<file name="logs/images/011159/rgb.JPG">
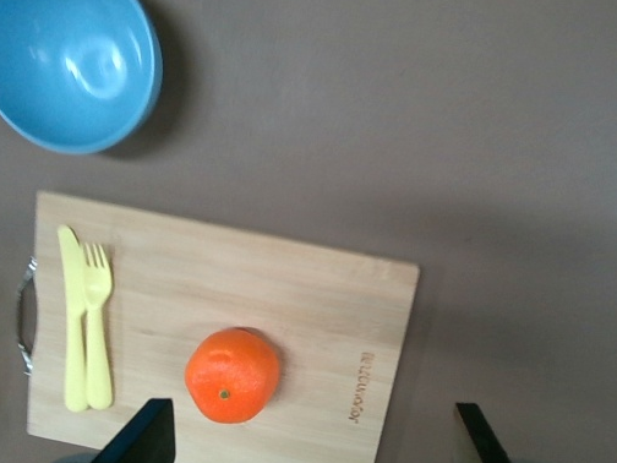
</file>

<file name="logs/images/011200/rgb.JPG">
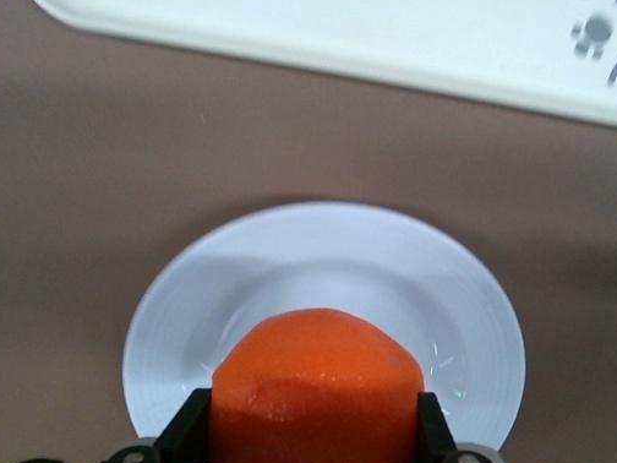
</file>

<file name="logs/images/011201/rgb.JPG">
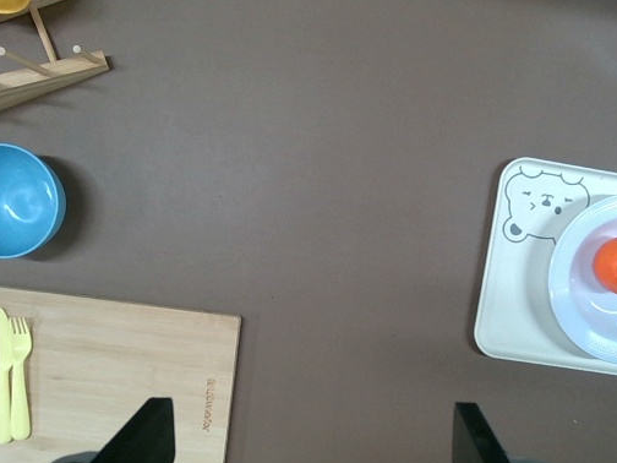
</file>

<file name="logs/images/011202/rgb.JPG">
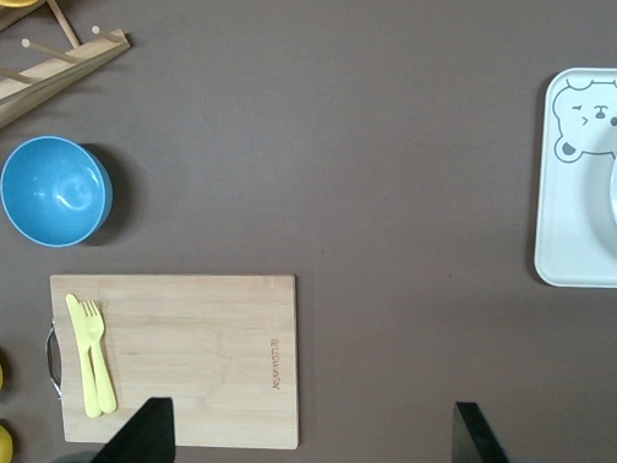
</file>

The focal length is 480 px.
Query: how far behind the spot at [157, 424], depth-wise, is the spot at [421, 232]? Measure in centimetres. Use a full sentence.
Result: From the viewpoint, the spot at [421, 232] is farther than the spot at [157, 424] by approximately 46.3 cm.
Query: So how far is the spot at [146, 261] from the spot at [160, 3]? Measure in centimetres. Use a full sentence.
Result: The distance separating the spot at [146, 261] and the spot at [160, 3] is roughly 33.0 cm.
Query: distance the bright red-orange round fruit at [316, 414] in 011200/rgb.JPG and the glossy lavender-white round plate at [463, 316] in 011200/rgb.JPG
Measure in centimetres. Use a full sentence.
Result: The estimated distance from the glossy lavender-white round plate at [463, 316] in 011200/rgb.JPG to the bright red-orange round fruit at [316, 414] in 011200/rgb.JPG is 15.0 cm.
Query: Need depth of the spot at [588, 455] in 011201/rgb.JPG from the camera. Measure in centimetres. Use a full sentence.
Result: The depth of the spot at [588, 455] in 011201/rgb.JPG is 60.7 cm.
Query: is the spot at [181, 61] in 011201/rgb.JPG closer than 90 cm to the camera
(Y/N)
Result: Y
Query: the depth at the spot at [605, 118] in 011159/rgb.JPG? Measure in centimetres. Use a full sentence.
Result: Along the camera's viewing axis, the spot at [605, 118] in 011159/rgb.JPG is 36.6 cm out.
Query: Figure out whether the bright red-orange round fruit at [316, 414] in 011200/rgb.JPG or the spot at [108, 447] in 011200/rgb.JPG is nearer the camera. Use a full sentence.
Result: The nearer to the camera, of the spot at [108, 447] in 011200/rgb.JPG and the bright red-orange round fruit at [316, 414] in 011200/rgb.JPG, is the bright red-orange round fruit at [316, 414] in 011200/rgb.JPG.
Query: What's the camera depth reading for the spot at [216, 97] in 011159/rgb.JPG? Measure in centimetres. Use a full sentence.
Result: The depth at the spot at [216, 97] in 011159/rgb.JPG is 40.0 cm.
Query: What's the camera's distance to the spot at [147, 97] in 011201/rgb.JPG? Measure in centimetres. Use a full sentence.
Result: From the lens, the spot at [147, 97] in 011201/rgb.JPG is about 63.1 cm away.
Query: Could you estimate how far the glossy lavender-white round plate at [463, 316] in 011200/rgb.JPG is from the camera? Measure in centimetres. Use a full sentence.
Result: The glossy lavender-white round plate at [463, 316] in 011200/rgb.JPG is at a depth of 25.6 cm.
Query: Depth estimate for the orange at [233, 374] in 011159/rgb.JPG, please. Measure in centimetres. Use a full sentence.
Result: The camera's distance to the orange at [233, 374] in 011159/rgb.JPG comes out to 36.8 cm.
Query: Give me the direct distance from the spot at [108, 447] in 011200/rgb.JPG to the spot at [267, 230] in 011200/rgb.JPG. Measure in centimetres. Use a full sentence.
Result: The actual distance between the spot at [108, 447] in 011200/rgb.JPG and the spot at [267, 230] in 011200/rgb.JPG is close to 19.3 cm.
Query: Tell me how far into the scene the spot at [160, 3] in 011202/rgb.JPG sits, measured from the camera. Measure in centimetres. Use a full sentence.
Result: The spot at [160, 3] in 011202/rgb.JPG is at a depth of 61.9 cm.
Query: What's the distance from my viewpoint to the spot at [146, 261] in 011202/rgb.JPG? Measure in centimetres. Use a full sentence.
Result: The spot at [146, 261] in 011202/rgb.JPG appears at a camera distance of 64.9 cm.
